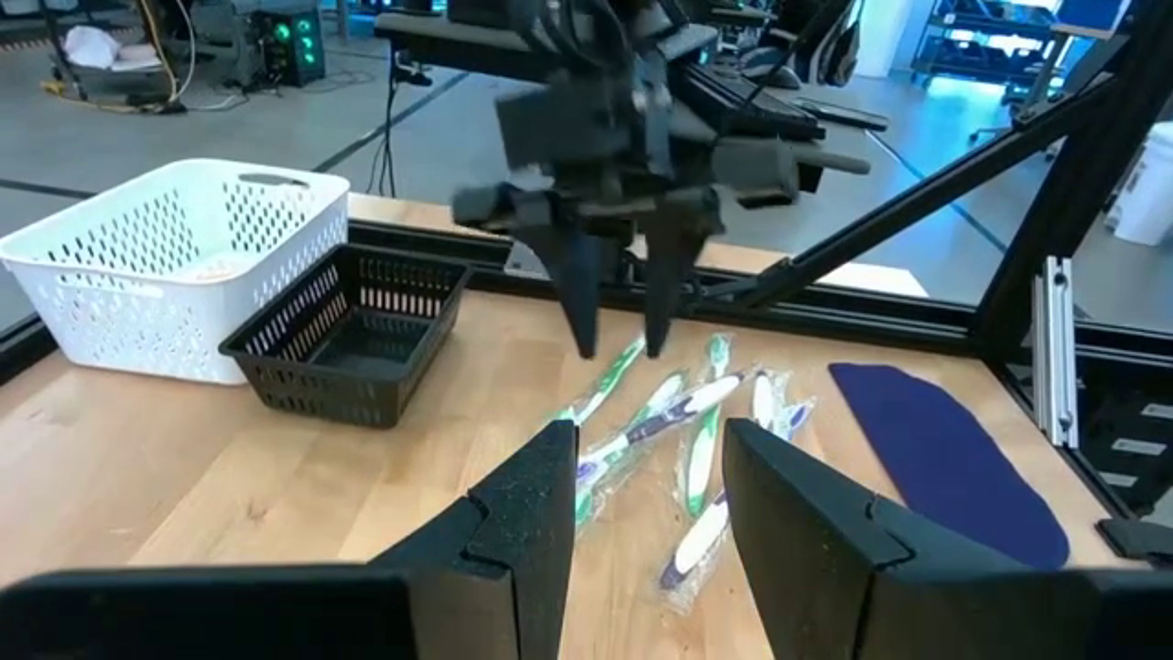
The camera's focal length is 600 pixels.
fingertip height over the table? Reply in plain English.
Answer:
To bring its tips level with the table, the hand must descend 196mm.
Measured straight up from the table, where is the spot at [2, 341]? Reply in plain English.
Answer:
Relative to the table, the height of the spot at [2, 341] is 18mm.
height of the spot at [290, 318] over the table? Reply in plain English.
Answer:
Measured up from the table, the spot at [290, 318] is at 35mm.
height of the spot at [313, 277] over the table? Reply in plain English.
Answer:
The spot at [313, 277] is 46mm above the table.
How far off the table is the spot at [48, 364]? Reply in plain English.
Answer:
Measured up from the table, the spot at [48, 364] is at 0mm.
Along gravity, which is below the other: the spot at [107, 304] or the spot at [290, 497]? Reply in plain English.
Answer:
Of the spot at [107, 304] and the spot at [290, 497], the spot at [290, 497] is lower.
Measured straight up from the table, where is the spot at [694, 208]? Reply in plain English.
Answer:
The spot at [694, 208] is 170mm above the table.
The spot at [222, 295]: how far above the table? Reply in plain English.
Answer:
Measured up from the table, the spot at [222, 295] is at 75mm.
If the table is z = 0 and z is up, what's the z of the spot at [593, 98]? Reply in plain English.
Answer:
Measured up from the table, the spot at [593, 98] is at 217mm.
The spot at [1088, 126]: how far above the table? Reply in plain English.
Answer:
Relative to the table, the height of the spot at [1088, 126] is 197mm.
